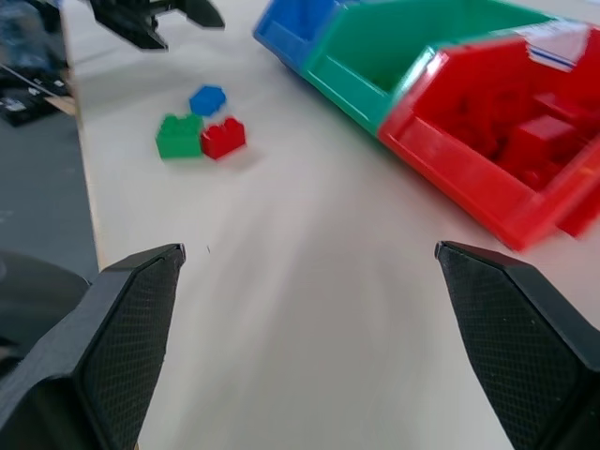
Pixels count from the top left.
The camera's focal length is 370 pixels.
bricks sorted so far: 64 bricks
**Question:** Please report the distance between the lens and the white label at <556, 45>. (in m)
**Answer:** ~0.260 m

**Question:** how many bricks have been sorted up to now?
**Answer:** 64 bricks have been sorted so far.

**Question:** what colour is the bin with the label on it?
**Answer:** red

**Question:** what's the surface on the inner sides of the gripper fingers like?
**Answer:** they're covered in a fine, grid-like texture.

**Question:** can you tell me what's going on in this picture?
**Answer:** a gripper is over a pale table with three small toy bricks on it and a row of blue, green and red bins behind them.

